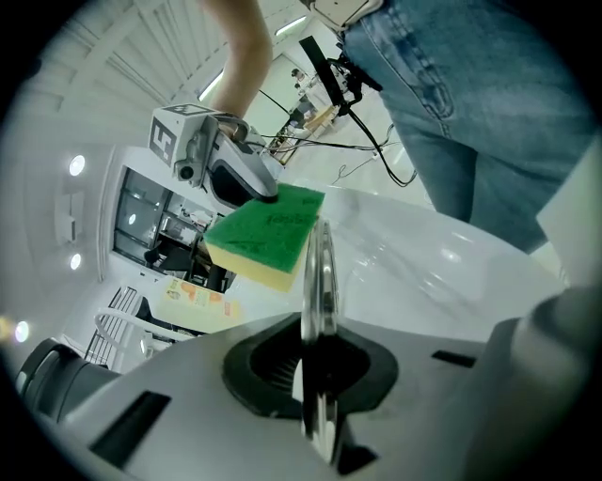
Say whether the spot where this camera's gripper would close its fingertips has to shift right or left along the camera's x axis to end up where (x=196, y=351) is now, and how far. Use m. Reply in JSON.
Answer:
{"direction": "left", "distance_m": 0.055}

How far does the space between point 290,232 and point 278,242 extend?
14 mm

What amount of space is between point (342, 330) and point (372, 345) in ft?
0.065

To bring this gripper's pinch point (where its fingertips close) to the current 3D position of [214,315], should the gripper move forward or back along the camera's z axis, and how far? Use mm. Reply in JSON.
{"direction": "forward", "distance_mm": 159}

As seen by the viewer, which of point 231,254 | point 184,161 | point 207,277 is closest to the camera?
point 231,254

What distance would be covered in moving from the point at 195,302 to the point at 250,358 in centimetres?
31.3

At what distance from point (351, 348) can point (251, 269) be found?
81 millimetres

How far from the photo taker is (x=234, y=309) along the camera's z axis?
1.034 feet

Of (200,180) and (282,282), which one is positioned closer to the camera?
(282,282)

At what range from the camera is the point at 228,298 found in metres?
0.337

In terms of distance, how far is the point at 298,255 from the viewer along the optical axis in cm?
9.8

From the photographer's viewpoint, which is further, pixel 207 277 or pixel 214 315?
pixel 207 277

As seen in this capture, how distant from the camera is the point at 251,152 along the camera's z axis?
0.140m

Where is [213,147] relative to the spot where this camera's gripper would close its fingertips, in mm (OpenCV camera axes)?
(-114, -164, 22)

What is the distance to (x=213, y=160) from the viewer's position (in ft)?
0.463

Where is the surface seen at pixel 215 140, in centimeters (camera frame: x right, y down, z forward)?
(-10.0, -11.5, 12.7)

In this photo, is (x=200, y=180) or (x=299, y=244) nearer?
(x=299, y=244)

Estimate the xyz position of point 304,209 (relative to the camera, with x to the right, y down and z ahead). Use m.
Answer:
(0.001, -0.030, 0.139)

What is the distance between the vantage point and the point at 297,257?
0.317ft

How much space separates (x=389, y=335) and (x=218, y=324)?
354 millimetres

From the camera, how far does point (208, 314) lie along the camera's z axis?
261mm

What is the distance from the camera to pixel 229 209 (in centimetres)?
16.8

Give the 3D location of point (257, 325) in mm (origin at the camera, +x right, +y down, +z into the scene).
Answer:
(-28, 53, 78)

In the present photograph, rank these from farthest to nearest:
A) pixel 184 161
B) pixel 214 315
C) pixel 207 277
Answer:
1. pixel 207 277
2. pixel 214 315
3. pixel 184 161

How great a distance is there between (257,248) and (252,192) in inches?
2.98

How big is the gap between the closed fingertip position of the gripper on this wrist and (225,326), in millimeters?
299

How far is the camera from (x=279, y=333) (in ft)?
0.238
